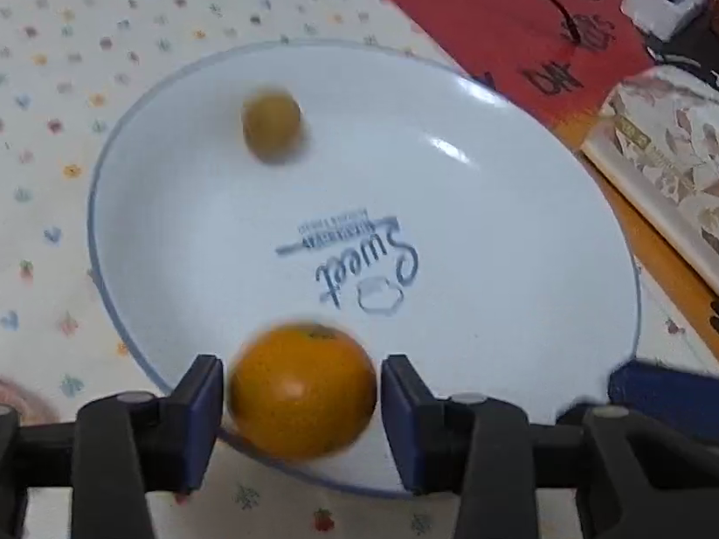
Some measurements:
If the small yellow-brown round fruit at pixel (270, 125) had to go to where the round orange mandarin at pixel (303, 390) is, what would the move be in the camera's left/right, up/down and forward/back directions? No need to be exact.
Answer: right by 14 millimetres; down by 76 millimetres; back by 133 millimetres
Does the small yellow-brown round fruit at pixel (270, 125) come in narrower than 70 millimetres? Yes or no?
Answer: yes
